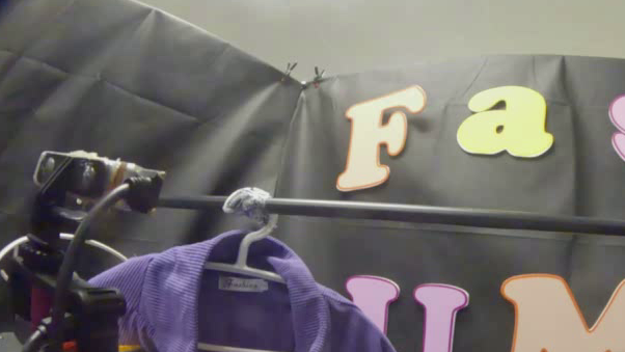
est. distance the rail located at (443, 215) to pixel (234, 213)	0.220 m
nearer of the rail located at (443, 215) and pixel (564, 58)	the rail located at (443, 215)
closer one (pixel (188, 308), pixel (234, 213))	pixel (188, 308)
